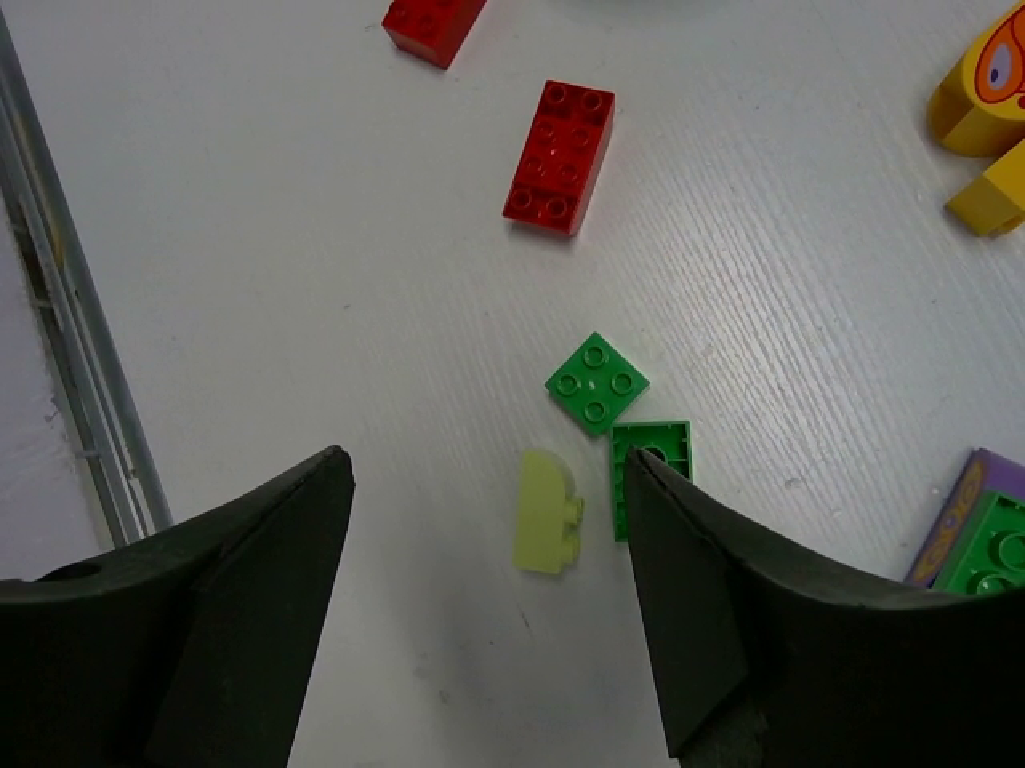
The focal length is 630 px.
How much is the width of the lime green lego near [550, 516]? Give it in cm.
Roughly 2.4 cm

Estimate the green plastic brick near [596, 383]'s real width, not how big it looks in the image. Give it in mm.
Roughly 30 mm

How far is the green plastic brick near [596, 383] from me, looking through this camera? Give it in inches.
Roughly 10.2 in

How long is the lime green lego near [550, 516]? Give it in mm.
Roughly 46 mm

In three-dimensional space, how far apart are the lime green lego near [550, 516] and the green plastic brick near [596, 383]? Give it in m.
Roughly 0.057 m

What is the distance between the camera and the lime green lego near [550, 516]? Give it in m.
Roughly 0.249 m

